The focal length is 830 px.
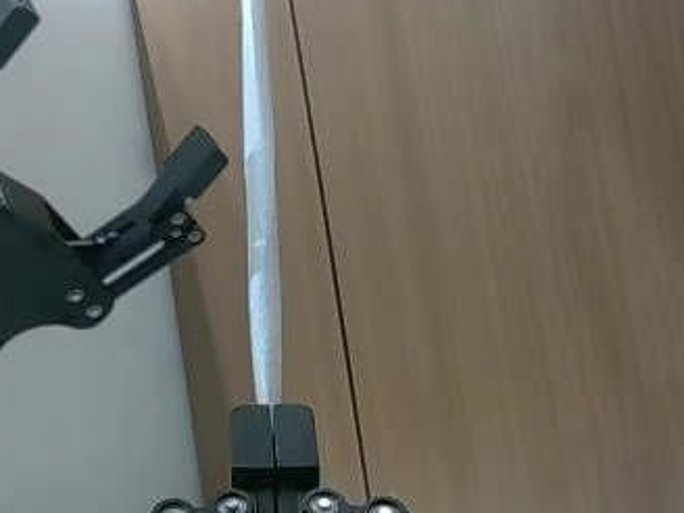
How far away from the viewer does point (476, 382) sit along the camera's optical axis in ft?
1.66

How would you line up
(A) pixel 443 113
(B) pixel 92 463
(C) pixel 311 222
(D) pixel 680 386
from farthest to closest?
(B) pixel 92 463 > (C) pixel 311 222 > (A) pixel 443 113 > (D) pixel 680 386

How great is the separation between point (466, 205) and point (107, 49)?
557 mm

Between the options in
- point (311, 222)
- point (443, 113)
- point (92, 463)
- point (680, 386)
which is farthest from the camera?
point (92, 463)

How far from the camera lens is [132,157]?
891 millimetres

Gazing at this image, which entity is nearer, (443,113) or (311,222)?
(443,113)

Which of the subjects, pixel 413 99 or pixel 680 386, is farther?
pixel 413 99

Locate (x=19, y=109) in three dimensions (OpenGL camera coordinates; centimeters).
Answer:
(-33.7, 15.4, -82.2)

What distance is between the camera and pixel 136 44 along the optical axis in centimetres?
90.1

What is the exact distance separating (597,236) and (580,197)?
0.02 meters

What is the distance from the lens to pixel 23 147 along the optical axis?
82.2 centimetres

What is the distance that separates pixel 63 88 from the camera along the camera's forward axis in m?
0.85

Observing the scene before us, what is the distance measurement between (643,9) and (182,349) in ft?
2.15

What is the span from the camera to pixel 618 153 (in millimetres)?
396

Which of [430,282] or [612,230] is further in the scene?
[430,282]

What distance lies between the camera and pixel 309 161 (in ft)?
2.03

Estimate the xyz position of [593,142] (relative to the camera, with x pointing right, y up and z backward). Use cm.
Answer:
(11.6, 5.3, -40.6)

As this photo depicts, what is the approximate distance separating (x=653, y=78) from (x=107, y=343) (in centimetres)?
64.3

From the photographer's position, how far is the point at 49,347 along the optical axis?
82.5 centimetres

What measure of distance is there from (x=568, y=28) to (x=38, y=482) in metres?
0.67

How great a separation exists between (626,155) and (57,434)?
0.65 meters

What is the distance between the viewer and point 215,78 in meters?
0.74

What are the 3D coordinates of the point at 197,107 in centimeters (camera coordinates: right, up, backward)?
(-14.0, 14.4, -78.1)
